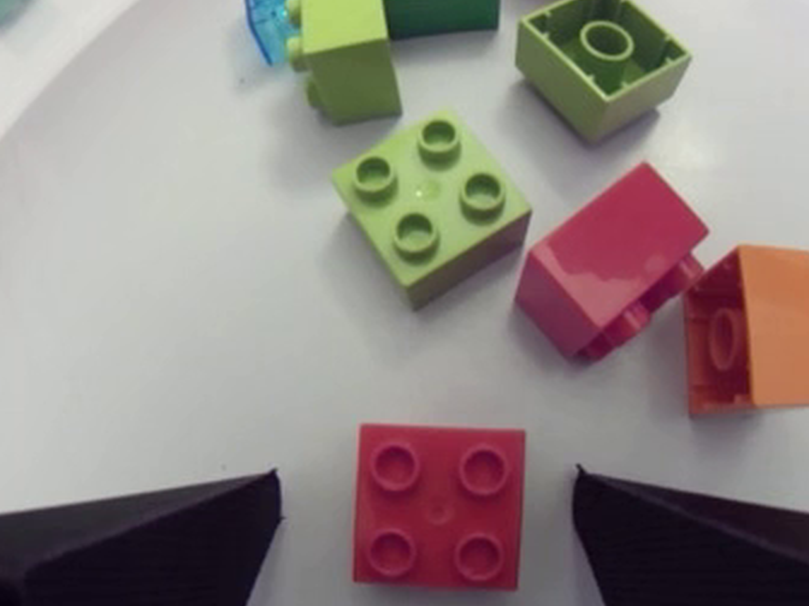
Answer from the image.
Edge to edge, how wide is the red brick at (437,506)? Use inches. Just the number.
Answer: 1.2
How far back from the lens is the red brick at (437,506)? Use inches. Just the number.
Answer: 3.9
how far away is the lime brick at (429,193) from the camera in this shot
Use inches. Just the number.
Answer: 4.4
